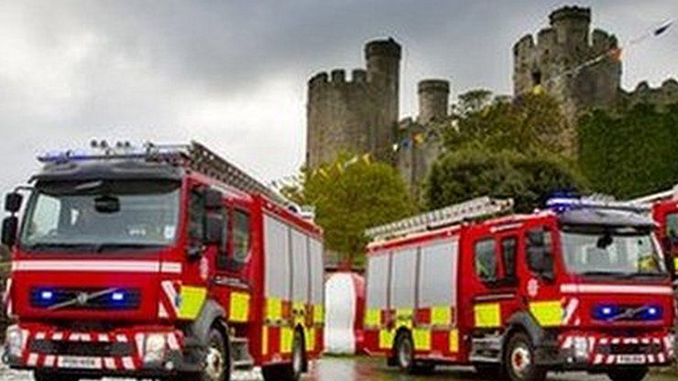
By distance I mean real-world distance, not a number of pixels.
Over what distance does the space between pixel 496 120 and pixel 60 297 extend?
171 ft

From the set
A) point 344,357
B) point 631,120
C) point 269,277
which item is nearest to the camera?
point 269,277

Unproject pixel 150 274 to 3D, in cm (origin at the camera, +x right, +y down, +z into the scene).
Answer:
(-208, 93, 1335)

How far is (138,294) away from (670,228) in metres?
15.2

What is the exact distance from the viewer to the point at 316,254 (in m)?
20.6

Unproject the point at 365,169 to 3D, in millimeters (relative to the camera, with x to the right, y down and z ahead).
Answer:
(1449, -1143, 67003)

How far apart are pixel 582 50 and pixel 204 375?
212ft

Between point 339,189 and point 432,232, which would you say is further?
point 339,189

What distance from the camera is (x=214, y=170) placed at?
1531cm

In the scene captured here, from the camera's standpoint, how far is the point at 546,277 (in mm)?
17797

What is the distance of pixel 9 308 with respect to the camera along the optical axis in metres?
14.0

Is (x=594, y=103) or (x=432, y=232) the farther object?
(x=594, y=103)

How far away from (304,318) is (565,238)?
4.46 metres

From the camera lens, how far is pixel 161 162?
1418 centimetres

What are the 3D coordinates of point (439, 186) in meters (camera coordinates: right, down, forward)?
(4.41, -0.18, 52.97)

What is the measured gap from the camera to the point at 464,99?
67.6 meters

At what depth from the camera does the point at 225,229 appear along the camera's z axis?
49.2 feet

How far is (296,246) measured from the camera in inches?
746

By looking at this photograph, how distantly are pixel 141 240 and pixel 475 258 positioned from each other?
8.18m

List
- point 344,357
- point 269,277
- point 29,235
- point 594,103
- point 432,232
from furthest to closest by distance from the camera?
point 594,103, point 344,357, point 432,232, point 269,277, point 29,235

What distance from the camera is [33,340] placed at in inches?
535

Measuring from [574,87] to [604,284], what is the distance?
5736cm

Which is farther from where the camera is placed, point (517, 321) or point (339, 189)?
point (339, 189)
